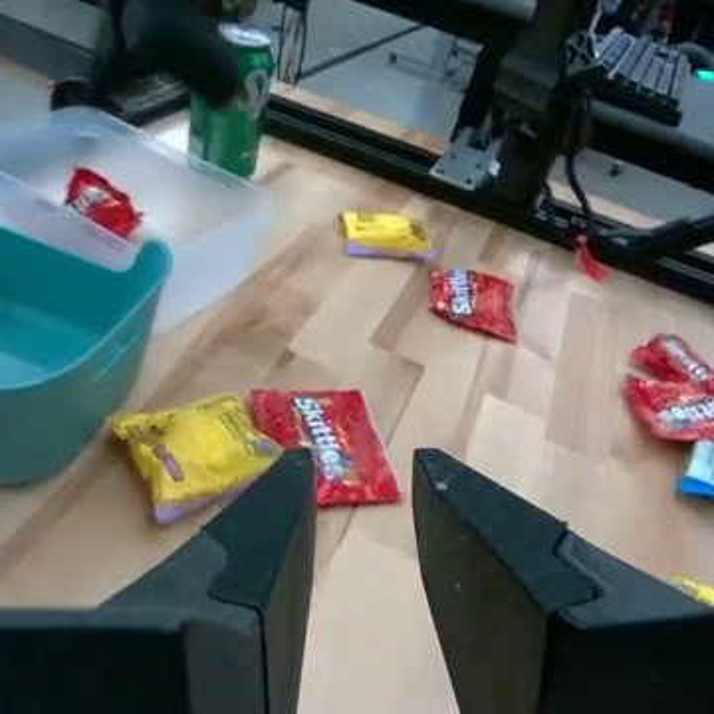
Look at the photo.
If you flipped this picture across its vertical axis, on which side of the blue-white candy packet at (709,478) would the yellow candy packet at (203,453) be: left or right? Right.
If the yellow candy packet at (203,453) is towed to the right on screen, is it being pulled toward the blue-white candy packet at (709,478)? Yes.
